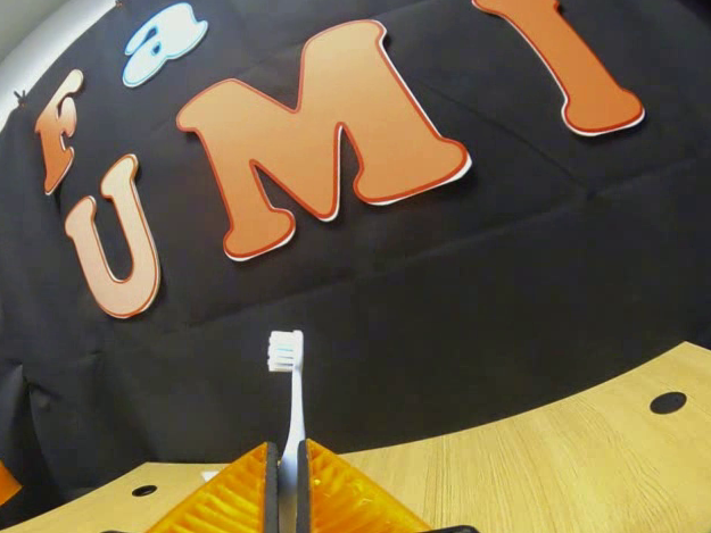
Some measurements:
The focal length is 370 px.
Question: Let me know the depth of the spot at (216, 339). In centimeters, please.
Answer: 49.5 centimetres

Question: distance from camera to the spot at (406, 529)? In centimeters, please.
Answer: 7.5 centimetres

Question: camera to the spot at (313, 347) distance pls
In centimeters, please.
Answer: 46.6 centimetres

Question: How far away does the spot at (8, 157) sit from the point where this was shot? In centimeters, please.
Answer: 54.3 centimetres

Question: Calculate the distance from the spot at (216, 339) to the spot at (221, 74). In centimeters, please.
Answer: 44.5 centimetres

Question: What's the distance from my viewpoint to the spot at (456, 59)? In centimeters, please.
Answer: 36.1 centimetres

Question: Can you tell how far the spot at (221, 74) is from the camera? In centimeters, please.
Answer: 42.9 centimetres

